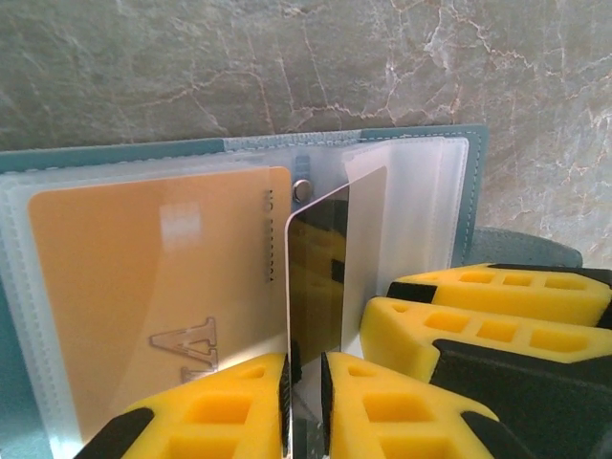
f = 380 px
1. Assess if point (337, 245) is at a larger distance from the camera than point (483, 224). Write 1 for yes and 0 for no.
0
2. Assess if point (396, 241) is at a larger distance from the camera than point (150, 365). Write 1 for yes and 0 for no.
1
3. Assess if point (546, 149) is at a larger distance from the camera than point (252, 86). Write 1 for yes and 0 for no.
1
